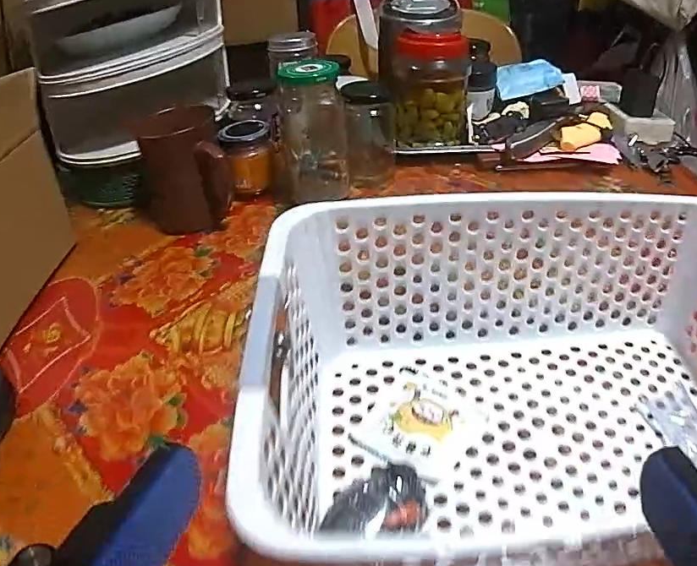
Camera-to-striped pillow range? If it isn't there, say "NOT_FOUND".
NOT_FOUND
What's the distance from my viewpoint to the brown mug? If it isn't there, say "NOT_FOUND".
48.6 centimetres
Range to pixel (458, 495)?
27.6 centimetres
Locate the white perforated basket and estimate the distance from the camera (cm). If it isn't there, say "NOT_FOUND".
(476, 208), 31.0 centimetres
